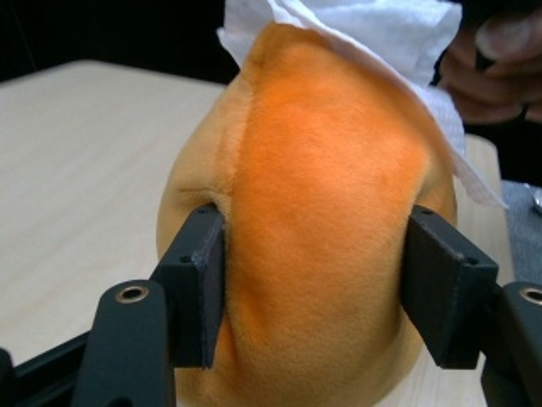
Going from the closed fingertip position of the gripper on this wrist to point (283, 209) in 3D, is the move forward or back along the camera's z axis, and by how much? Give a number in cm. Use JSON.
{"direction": "back", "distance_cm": 2.7}

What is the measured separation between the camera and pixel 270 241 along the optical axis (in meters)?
0.09

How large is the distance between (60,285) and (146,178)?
12.1 cm

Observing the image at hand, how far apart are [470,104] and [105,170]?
0.932ft

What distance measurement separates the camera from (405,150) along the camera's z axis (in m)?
0.09

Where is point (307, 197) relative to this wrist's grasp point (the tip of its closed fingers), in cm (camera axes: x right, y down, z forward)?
(-0.3, -0.9, -2.8)

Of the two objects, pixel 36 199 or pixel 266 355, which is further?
pixel 36 199

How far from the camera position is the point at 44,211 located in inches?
10.90

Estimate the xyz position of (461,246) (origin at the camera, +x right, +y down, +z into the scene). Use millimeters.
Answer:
(39, 9, 74)

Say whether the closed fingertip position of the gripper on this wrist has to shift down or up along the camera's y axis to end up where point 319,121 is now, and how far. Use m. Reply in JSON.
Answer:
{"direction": "up", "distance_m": 0.028}

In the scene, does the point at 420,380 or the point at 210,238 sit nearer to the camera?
the point at 210,238

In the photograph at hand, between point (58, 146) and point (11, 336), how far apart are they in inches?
8.54

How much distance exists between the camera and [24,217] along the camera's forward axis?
0.27 meters

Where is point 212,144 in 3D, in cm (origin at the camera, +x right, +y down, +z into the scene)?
(-1.5, -1.5, 9.4)

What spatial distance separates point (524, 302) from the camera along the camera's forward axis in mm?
63

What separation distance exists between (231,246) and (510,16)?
133 millimetres

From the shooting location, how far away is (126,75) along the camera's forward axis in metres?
0.53

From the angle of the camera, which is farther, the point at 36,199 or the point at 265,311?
the point at 36,199

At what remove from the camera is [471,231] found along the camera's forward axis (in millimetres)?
278

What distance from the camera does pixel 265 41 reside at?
0.311ft

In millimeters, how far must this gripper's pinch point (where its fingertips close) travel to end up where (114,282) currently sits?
158

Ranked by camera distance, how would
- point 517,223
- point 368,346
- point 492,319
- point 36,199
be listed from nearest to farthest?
1. point 492,319
2. point 368,346
3. point 36,199
4. point 517,223

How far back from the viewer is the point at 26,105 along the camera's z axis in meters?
0.43

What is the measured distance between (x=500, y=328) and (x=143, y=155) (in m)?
0.33

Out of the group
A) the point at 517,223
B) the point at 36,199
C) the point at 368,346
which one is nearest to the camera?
the point at 368,346

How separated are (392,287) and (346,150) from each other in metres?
0.04

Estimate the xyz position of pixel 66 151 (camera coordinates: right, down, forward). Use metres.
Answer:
(-0.192, -0.049, 0.349)
